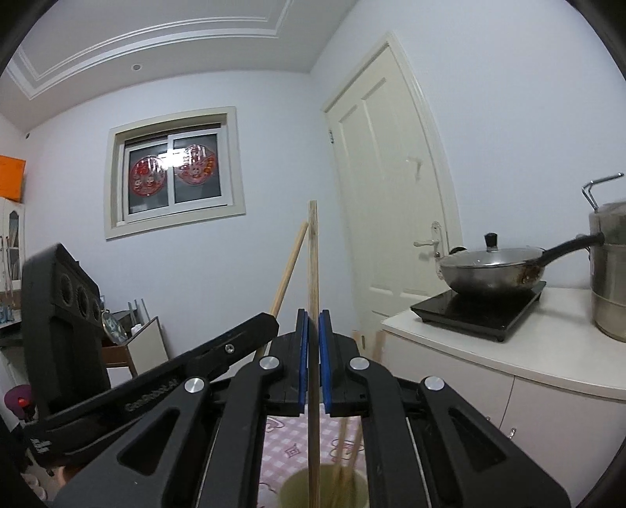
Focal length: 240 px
Is the point at (x=341, y=330) more distant from the camera than 0.9 metres? Return a boolean. Answer: true
Depth order question: does the point at (x=337, y=414) come after the point at (x=196, y=280) going away from the camera? Return a boolean. Answer: false
Give me the depth of the point at (x=310, y=174). Answer: 1.64 metres
